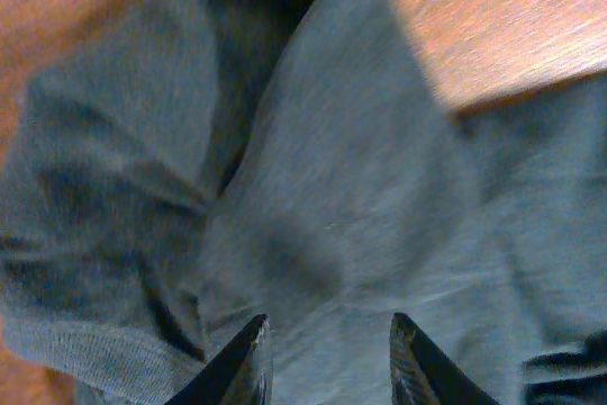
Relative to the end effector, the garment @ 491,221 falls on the right.
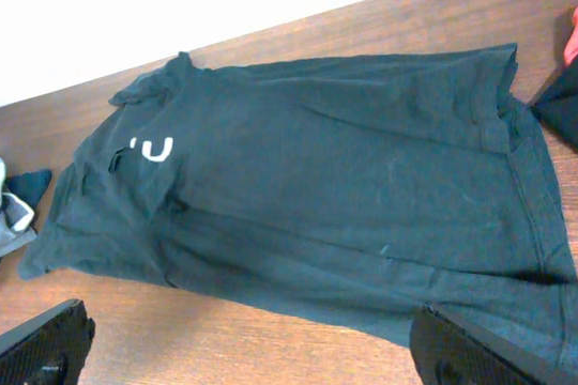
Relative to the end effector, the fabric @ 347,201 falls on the right.
